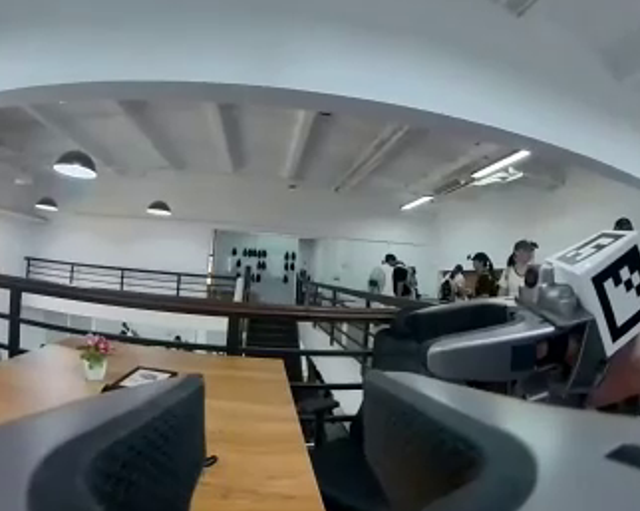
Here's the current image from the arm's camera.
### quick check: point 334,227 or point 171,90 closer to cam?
point 171,90

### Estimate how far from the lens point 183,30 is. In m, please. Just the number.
1.4

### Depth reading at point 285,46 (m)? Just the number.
1.5

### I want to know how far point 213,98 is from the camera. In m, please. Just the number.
1.5

